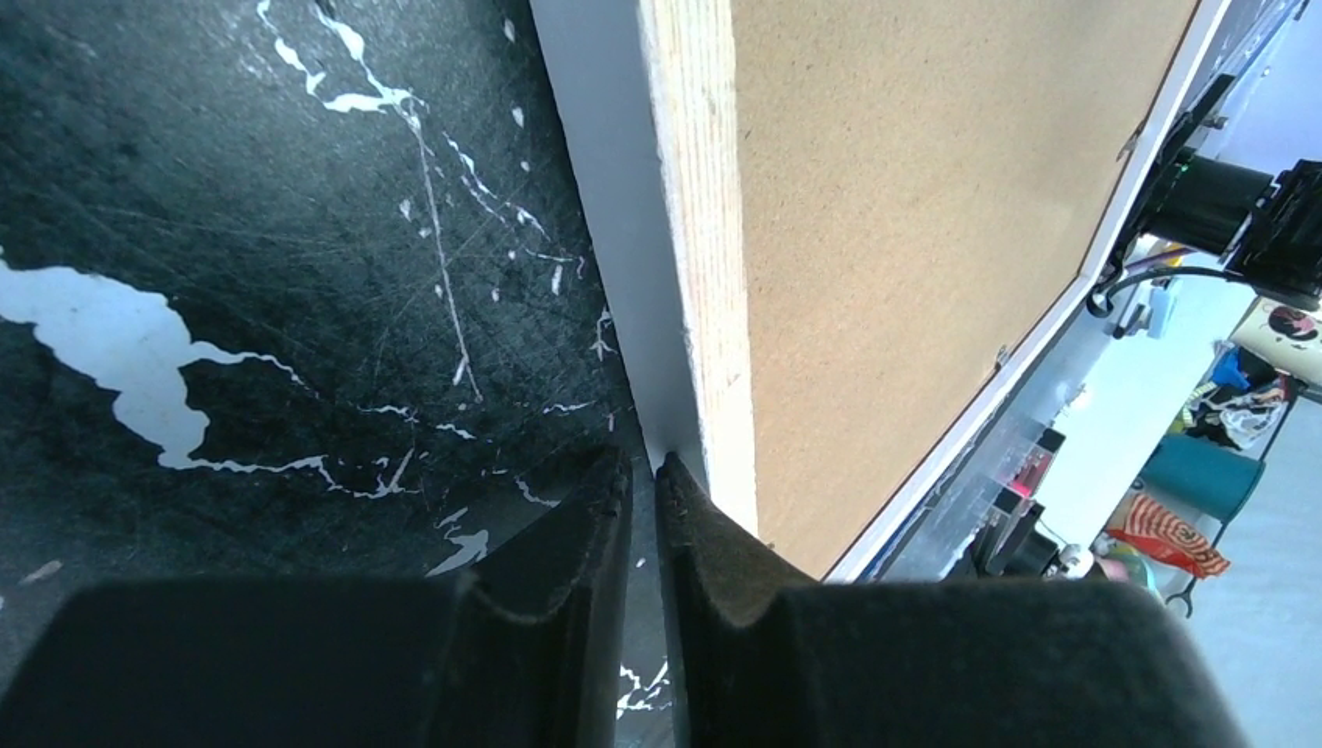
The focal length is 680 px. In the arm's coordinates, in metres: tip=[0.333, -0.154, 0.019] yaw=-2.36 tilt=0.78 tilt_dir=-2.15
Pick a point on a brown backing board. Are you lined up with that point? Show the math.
Brown backing board: at (939, 116)
Going straight down, the gripper lands at: (626, 451)
Error right in the picture ~ 0.098 m
Error up in the picture ~ 0.052 m
Picture right, in the arm's axes = (cos(yaw), sin(yaw)) = (cos(-2.36), sin(-2.36)) = (-0.710, -0.704)
Picture up, in the arm's axes = (-sin(yaw), cos(yaw)) = (0.704, -0.710)
Move = error right * picture right + error up * picture up = 0.098 * (-0.710, -0.704) + 0.052 * (0.704, -0.710) = (-0.033, -0.106) m
New position = tip + move = (0.333, -0.154) + (-0.033, -0.106) = (0.300, -0.260) m
Length of the move = sqrt((-0.033)**2 + (-0.106)**2) = 0.111 m
Lined up (within 0.02 m)? 0.111 >= 0.02, so no
